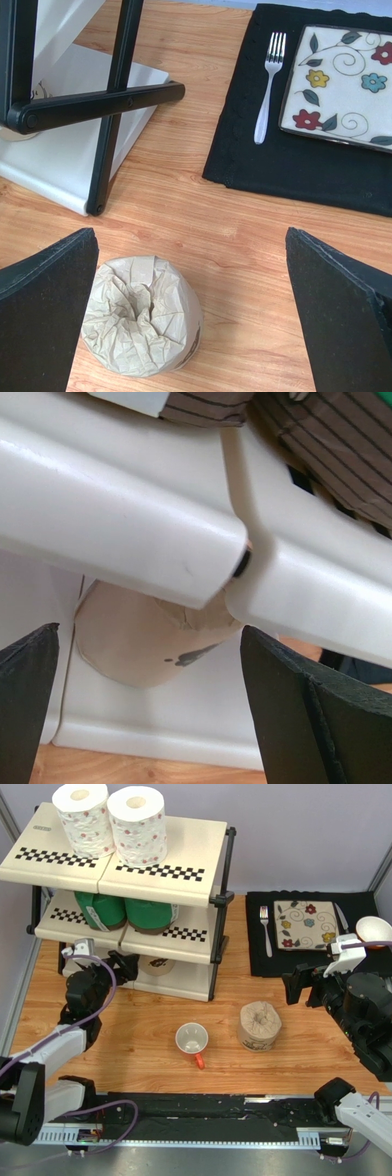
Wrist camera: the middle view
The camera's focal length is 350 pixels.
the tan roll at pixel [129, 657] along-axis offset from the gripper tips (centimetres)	4.2
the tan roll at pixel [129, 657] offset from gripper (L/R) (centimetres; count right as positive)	-1.5
